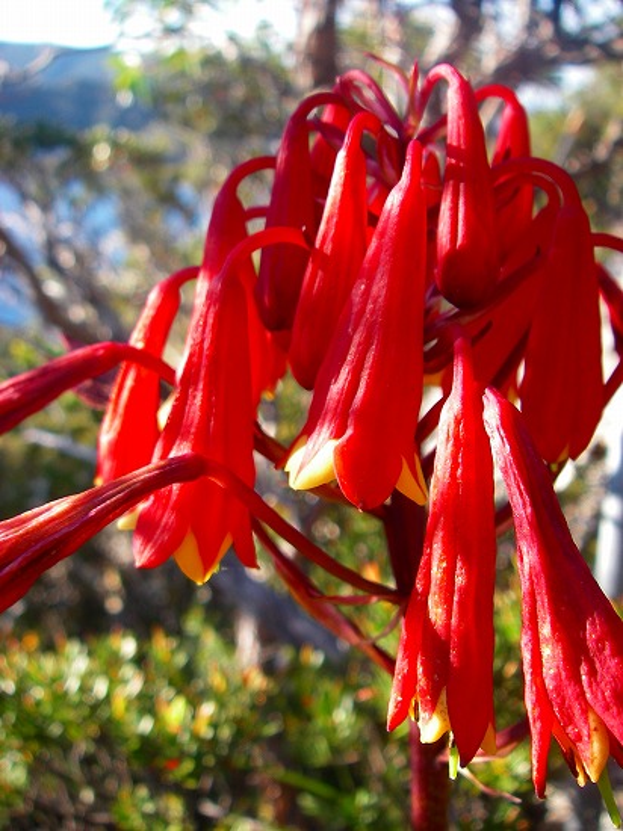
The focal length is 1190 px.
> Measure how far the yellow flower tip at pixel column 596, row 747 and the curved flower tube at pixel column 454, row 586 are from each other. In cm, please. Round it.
2 centimeters
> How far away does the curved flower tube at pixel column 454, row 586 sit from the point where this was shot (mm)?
120 millimeters
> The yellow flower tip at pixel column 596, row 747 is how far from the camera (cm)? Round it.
11 centimeters
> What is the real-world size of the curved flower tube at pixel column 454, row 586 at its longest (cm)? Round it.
4 centimeters
